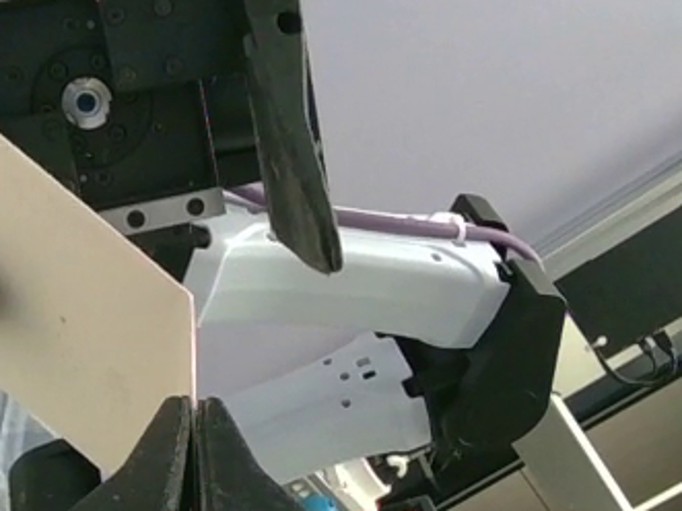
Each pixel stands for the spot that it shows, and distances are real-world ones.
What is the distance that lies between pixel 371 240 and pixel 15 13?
0.230 m

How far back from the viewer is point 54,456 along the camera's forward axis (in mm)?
519

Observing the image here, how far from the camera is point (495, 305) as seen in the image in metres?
0.484

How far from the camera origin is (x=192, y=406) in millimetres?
136

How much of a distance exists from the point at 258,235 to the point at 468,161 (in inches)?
19.06

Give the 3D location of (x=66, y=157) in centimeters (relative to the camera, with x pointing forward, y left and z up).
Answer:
(26.6, 8.5, 3.0)

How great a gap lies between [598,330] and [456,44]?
40.2 centimetres

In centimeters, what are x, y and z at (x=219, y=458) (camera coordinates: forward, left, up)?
(11.0, 1.5, -2.6)

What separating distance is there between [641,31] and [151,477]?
828 mm

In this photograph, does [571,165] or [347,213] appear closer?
[347,213]

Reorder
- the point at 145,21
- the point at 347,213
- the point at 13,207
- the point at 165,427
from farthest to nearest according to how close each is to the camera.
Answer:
the point at 347,213 > the point at 145,21 > the point at 13,207 > the point at 165,427

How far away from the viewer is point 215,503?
94mm

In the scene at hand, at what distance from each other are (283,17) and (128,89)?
5.2 cm

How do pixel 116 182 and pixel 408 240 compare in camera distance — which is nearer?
pixel 116 182

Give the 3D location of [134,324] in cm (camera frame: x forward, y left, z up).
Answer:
(16.1, 3.8, -1.3)

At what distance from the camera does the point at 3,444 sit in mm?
713

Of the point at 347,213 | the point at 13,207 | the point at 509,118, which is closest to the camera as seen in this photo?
the point at 13,207

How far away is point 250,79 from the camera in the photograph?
9.87 inches

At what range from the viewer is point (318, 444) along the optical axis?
517mm

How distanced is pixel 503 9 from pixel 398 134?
0.453ft

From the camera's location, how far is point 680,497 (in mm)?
4109

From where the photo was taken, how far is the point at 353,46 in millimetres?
780

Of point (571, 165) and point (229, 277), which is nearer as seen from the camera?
point (229, 277)
